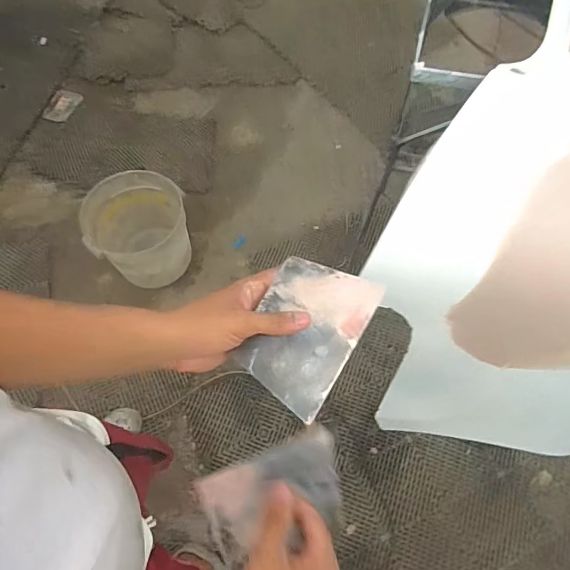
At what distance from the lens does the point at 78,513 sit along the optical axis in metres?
0.362

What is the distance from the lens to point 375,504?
1326 millimetres

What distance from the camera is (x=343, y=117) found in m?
2.008

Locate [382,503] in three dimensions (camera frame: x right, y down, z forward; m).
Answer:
(0.288, 0.642, 1.326)

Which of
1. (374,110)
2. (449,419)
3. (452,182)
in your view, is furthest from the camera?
(374,110)

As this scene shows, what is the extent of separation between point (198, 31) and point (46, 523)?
7.817ft

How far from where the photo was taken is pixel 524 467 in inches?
53.74

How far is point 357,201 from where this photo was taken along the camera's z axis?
1755 mm

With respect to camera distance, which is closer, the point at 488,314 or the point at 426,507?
the point at 488,314

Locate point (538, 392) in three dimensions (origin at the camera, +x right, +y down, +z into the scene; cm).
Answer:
(45.1, 19.0, 80.2)

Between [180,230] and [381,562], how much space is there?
112.0cm

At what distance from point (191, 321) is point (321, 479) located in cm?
20.2

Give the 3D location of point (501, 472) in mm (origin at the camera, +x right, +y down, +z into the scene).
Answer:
(651, 566, 1361)

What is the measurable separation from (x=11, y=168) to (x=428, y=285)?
179.7cm

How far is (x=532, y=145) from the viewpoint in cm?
63.2

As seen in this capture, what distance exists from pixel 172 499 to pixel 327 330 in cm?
116.3

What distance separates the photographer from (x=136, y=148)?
5.956 feet

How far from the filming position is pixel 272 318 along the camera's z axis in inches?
16.49

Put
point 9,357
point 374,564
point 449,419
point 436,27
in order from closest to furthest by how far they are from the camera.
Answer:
1. point 9,357
2. point 449,419
3. point 374,564
4. point 436,27

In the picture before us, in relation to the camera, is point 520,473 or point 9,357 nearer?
point 9,357

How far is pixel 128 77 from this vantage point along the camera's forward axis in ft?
6.569

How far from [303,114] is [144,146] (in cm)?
71.2
